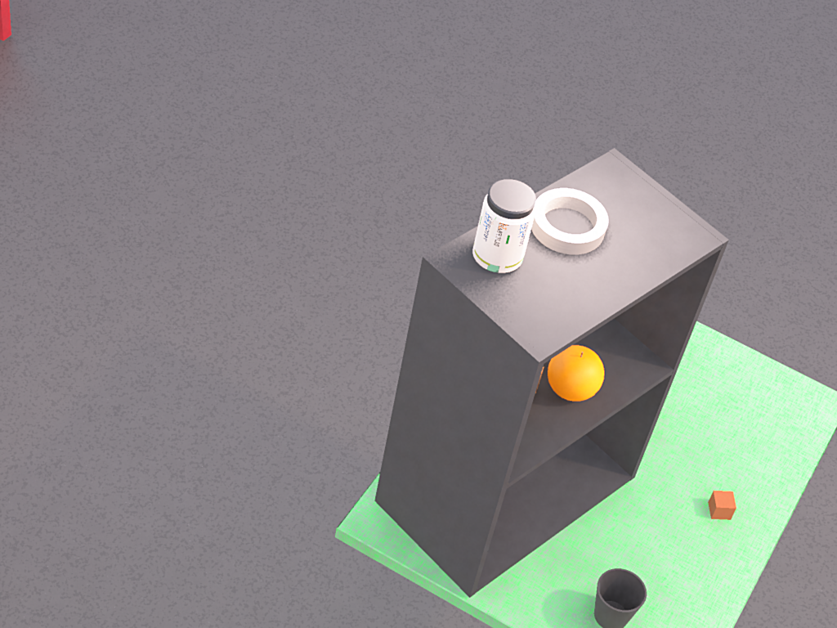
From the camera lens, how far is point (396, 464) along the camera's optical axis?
2545 millimetres

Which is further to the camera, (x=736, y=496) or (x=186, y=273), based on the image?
(x=186, y=273)

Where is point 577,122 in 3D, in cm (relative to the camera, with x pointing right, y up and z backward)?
(46.0, 55.5, -473.8)

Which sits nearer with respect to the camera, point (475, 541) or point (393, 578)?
point (475, 541)

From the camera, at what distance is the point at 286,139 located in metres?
4.527

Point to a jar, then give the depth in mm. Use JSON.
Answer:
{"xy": [504, 226], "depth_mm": 2152}

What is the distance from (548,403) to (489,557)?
0.992 ft

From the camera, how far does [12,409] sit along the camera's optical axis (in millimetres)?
3800

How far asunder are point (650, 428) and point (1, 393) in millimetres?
1792

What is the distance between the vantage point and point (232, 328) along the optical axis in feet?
13.289

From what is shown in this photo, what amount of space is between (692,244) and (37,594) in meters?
1.819

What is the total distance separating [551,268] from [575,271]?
0.112 feet

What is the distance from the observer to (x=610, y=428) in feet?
8.949

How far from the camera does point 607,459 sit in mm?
2762

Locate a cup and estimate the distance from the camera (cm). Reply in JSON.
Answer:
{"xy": [618, 598], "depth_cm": 257.9}

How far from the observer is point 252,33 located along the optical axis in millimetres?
4806

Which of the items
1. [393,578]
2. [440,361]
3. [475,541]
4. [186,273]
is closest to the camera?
[440,361]

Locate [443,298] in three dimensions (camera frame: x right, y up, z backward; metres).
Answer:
(0.034, 0.021, -2.234)

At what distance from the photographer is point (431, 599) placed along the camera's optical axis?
11.848 ft
